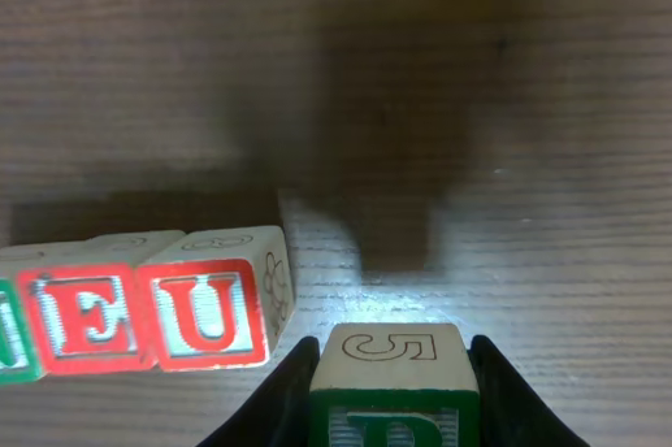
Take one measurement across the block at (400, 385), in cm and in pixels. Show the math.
Real size ≈ 2.9 cm
Edges: (311, 385), (476, 385)
Apparent size = 476 - 311 = 165 px
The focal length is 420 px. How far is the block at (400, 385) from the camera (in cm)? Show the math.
Depth = focal length × real size / apparent size = 420 × 2.9 / 165 = 7.4 cm
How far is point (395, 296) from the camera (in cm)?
13.6
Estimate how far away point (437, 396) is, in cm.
7.1
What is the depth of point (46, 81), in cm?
12.2
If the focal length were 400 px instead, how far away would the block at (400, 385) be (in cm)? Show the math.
Depth = focal length × real size / apparent size = 400 × 2.9 / 165 = 7.0 cm
